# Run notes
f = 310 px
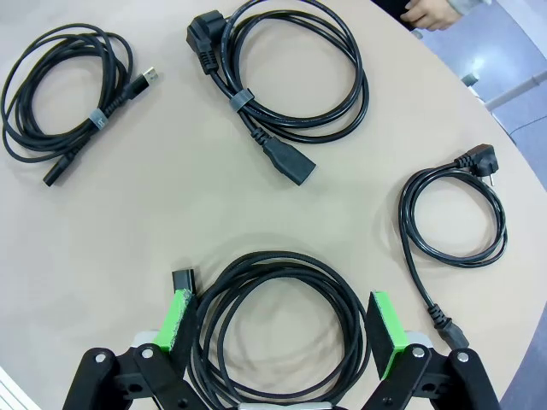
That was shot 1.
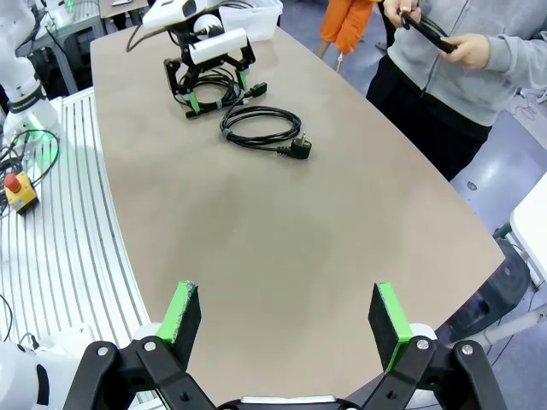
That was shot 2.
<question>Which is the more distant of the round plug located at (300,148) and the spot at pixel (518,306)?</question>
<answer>The spot at pixel (518,306)</answer>
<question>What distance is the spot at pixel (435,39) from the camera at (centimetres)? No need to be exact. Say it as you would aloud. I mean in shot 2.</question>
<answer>Fifty centimetres</answer>
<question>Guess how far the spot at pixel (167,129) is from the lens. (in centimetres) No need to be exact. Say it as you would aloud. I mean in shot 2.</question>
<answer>Fifty-nine centimetres</answer>
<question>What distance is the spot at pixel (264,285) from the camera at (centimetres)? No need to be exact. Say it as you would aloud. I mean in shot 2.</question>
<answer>Forty-three centimetres</answer>
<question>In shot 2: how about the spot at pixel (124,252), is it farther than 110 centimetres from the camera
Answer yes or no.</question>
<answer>No</answer>
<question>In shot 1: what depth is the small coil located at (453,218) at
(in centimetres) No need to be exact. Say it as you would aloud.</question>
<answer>Thirty centimetres</answer>
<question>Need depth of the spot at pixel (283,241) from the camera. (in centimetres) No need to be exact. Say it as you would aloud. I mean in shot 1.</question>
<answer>Twenty-six centimetres</answer>
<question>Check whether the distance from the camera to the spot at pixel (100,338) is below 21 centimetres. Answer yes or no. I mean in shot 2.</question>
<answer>No</answer>
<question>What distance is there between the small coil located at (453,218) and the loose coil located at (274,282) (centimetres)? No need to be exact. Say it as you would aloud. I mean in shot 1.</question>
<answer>Twenty centimetres</answer>
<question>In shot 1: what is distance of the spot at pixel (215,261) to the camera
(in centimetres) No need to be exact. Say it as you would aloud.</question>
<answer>Twenty-five centimetres</answer>
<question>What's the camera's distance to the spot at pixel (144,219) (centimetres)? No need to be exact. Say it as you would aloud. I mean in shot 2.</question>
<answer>Forty-eight centimetres</answer>
